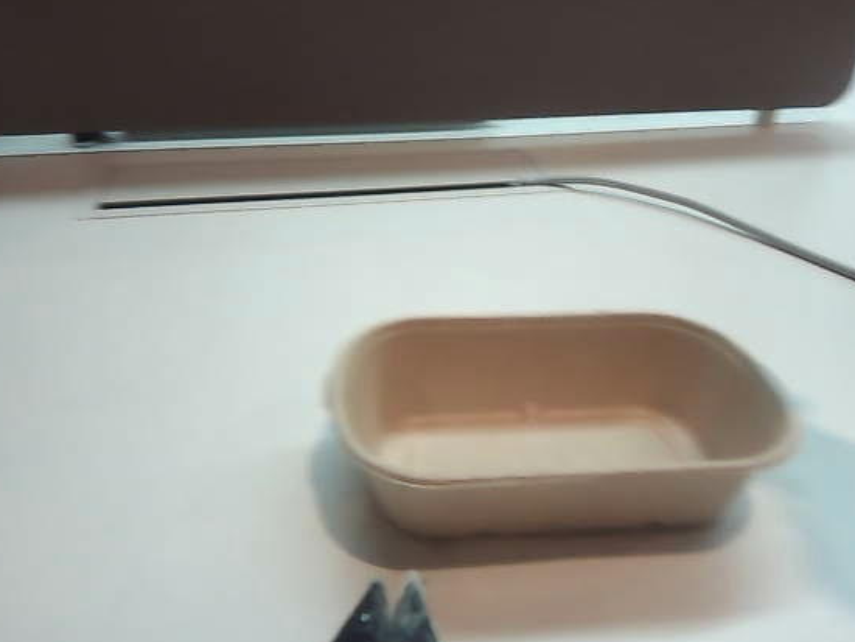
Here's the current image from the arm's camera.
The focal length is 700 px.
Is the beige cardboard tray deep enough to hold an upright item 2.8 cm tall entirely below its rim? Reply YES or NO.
YES
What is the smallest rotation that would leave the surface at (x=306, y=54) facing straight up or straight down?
85°
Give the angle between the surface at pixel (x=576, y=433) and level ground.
3°
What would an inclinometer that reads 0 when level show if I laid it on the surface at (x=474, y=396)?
75°
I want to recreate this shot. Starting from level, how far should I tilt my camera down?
32°
